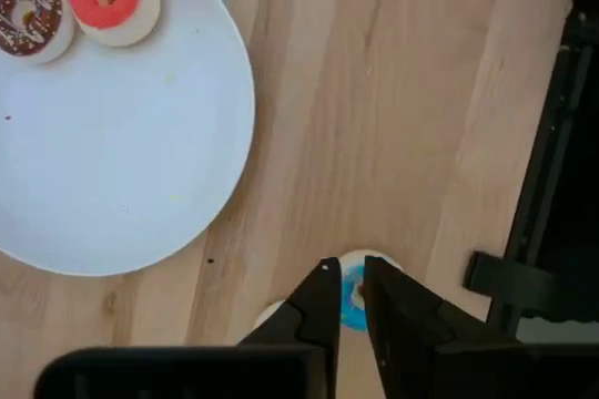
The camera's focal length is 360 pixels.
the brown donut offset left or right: 0.18 m to the left
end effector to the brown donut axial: 0.13 m
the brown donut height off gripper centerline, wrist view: 0.08 m up
